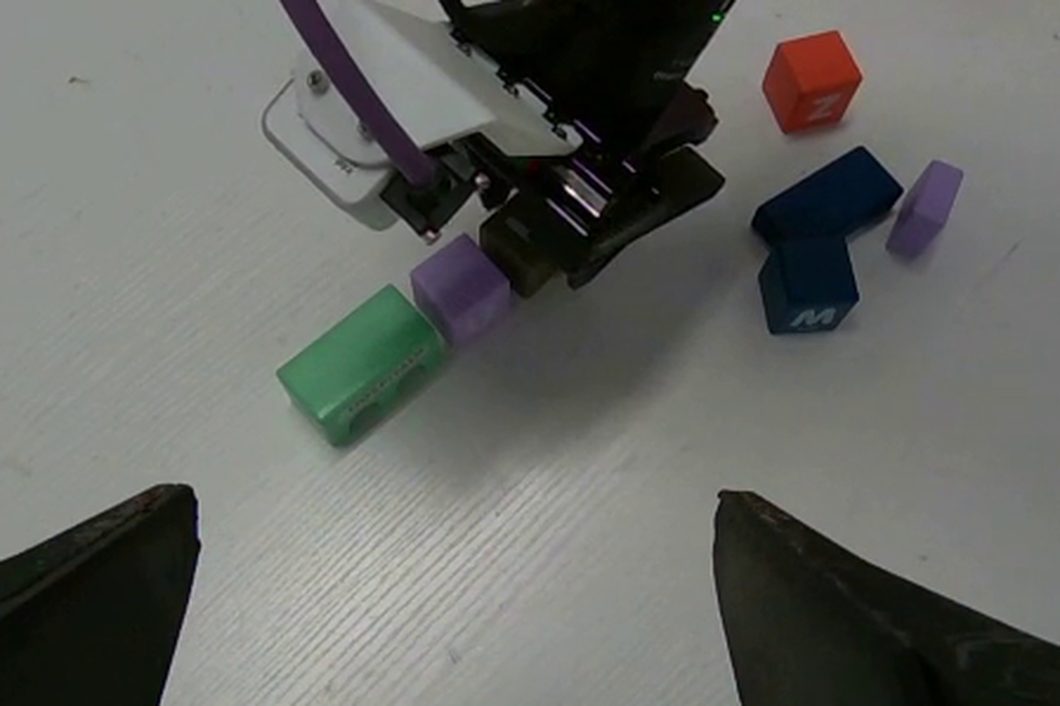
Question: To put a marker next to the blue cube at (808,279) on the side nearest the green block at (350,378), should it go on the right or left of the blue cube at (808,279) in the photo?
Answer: left

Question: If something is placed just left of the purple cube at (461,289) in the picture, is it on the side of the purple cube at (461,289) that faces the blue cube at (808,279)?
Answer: no

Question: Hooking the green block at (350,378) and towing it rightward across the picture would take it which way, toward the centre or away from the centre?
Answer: toward the centre

